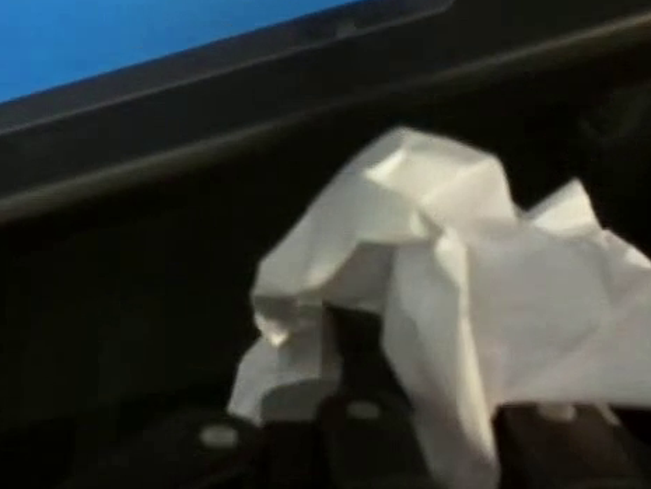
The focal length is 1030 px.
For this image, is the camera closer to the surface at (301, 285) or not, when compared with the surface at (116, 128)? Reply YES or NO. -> YES
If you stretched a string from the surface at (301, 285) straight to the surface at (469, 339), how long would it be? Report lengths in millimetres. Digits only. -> 28
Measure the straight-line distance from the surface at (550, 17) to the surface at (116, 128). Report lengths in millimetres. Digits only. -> 83
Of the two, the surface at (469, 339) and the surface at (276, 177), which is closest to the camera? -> surface at (469, 339)
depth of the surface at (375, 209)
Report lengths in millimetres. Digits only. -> 145
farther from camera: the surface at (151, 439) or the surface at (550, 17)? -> surface at (550, 17)
